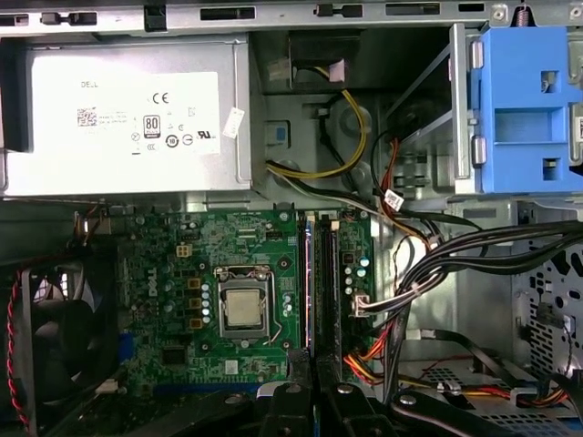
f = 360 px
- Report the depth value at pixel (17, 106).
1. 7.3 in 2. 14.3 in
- 1. 7.3 in
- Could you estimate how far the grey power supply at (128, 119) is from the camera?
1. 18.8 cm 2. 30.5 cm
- 1. 18.8 cm
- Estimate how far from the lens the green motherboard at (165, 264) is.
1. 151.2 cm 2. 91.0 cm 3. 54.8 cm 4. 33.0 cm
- 4. 33.0 cm
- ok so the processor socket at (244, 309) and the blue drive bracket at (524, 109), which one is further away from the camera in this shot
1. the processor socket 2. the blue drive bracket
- 1. the processor socket
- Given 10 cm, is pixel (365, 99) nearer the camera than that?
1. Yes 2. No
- 2. No
